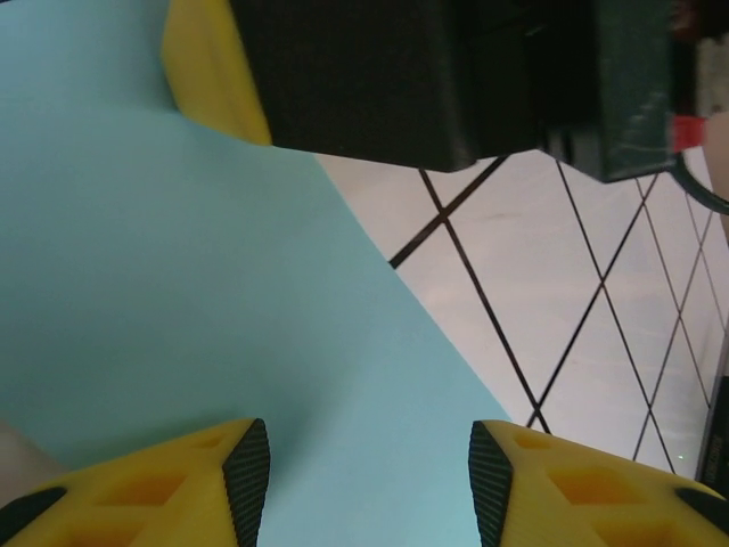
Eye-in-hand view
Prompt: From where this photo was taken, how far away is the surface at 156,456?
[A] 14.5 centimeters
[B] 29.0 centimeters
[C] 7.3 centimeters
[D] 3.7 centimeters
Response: C

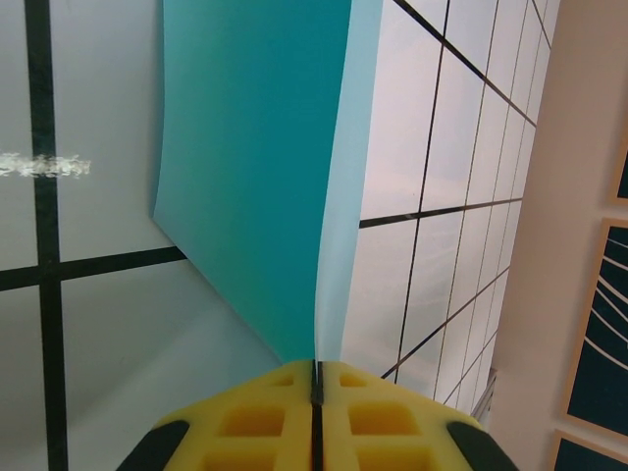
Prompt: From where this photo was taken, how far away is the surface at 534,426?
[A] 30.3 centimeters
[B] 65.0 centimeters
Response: B

